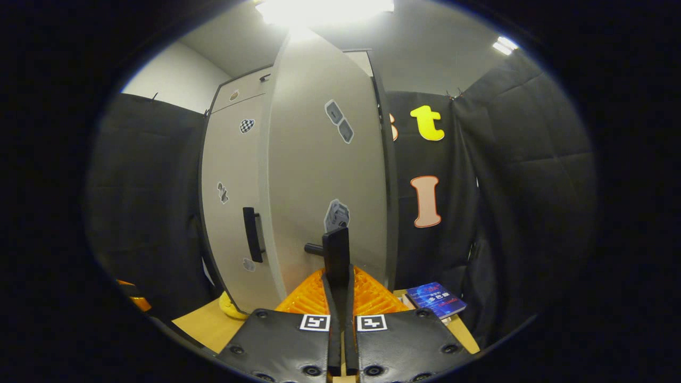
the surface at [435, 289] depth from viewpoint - 52 cm
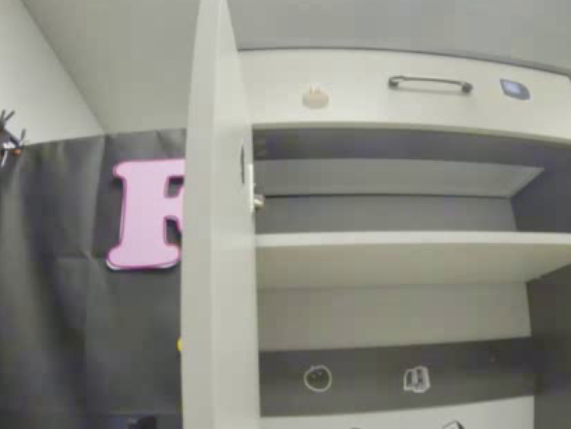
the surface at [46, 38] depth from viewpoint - 97 cm
